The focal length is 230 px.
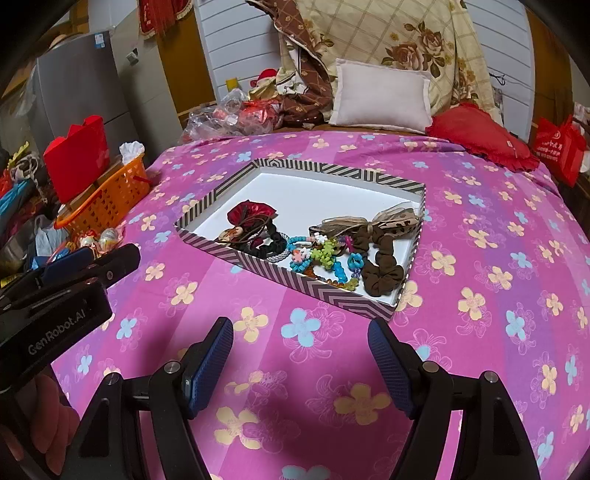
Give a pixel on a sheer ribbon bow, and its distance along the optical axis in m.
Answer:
(347, 222), 0.258 m

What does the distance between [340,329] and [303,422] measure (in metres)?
0.095

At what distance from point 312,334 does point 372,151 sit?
1.346 feet

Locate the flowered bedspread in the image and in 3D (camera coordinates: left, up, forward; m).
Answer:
[479, 259], at (-0.245, 0.005, 0.233)

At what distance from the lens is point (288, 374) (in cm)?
18.8

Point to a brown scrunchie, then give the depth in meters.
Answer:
(382,275), 0.220 meters

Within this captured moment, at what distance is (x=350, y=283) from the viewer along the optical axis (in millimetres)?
231

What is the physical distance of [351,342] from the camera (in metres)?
0.200

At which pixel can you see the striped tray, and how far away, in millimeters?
(306,283), 218 millimeters

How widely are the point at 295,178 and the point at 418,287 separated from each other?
29.5cm

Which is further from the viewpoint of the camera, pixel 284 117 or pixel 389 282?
pixel 284 117

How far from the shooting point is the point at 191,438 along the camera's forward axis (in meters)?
0.047

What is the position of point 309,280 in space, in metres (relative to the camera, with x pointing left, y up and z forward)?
(-0.012, -0.017, 0.213)

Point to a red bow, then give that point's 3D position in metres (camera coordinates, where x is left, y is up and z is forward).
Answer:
(251, 212), at (0.068, 0.075, 0.330)

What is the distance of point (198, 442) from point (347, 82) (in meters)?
1.121

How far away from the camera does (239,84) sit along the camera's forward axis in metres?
0.919

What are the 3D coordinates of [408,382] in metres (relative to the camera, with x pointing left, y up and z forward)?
(-0.041, -0.044, 0.068)

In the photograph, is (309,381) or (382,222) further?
(382,222)

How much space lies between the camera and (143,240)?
37.5 cm

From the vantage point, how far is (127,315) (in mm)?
256

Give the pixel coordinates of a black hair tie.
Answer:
[275,243]

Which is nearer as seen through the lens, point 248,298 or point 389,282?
point 389,282

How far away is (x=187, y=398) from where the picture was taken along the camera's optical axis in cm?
6.4
